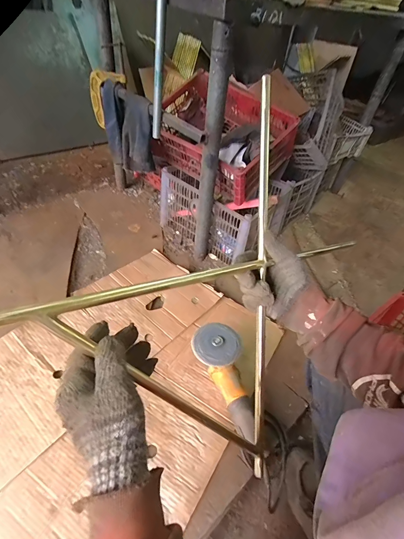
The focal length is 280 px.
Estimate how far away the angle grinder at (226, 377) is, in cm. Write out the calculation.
Edge pixels: (194, 334), (255, 441)
Real size ≈ 30.3 cm
Size in the image = sqrt((255 - 194)^2 + (441 - 334)^2) = 123 px
Distance = focal length * real size / size in the image = 280 * 30.3 / 123 = 69.0 cm
